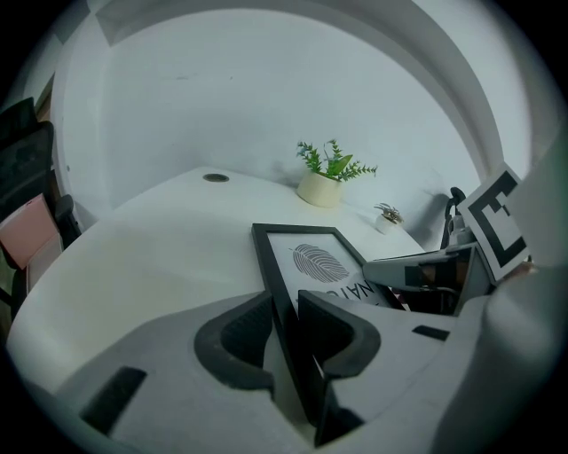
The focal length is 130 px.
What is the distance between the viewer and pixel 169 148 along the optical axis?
1.112 feet

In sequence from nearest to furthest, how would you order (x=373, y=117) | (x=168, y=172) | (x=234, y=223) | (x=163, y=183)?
(x=234, y=223), (x=163, y=183), (x=373, y=117), (x=168, y=172)

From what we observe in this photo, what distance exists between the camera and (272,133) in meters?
0.35

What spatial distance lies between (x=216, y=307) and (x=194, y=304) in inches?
1.57

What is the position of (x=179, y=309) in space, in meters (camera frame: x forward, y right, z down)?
(0.082, -0.085, 0.068)

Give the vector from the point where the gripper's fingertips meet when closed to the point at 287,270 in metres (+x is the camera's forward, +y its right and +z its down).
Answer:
(0.026, -0.003, -0.006)

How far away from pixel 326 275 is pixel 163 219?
8.99 inches

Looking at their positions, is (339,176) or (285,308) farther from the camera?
(339,176)

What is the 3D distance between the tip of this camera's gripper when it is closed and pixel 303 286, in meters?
0.02

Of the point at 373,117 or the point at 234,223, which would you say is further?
the point at 373,117

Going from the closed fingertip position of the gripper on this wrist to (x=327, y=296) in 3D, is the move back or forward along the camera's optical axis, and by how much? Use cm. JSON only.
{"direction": "back", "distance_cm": 1.9}

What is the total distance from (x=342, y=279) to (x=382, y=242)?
0.22 m

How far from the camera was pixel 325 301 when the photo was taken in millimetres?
82

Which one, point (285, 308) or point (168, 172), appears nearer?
point (285, 308)

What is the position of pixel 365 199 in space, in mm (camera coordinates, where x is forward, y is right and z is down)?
(466, 315, -99)

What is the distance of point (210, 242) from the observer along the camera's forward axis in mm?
150

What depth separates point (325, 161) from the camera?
0.35 m

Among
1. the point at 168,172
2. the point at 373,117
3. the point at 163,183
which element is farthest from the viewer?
the point at 168,172

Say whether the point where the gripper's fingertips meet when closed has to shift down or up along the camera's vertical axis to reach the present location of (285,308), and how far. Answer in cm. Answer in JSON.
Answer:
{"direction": "down", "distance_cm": 2.0}

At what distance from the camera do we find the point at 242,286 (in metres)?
0.12

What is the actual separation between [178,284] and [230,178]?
309 mm

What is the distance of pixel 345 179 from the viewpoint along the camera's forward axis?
0.36m

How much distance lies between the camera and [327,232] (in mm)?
204

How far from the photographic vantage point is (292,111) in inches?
12.34

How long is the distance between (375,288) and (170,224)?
11.30 inches

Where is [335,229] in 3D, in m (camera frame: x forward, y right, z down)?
(0.216, 0.086, 0.006)

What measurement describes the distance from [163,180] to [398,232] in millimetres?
893
